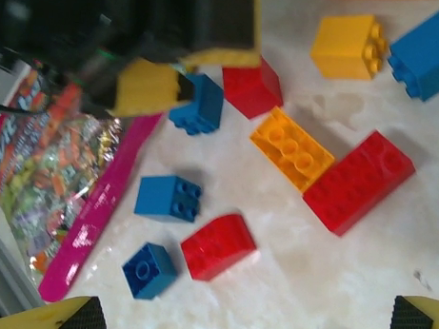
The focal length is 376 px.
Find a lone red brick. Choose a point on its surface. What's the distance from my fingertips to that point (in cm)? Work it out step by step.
Where the fingertips would meet: pixel (249, 315), depth ≈ 9.3 cm
Lone red brick: pixel (219, 244), depth ≈ 26.4 cm
Forward = object depth − fingertip depth = 26.4 − 9.3 = 17.1 cm
Right of the fingertips ≈ -2.0 cm
Down from the fingertips ≈ 1.5 cm
Distance = √(forward² + right² + down²) = √(17.1² + (-2.0)² + 1.5²) = 17.3 cm
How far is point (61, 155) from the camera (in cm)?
36.2
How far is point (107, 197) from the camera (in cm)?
34.5
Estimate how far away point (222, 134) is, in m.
0.32
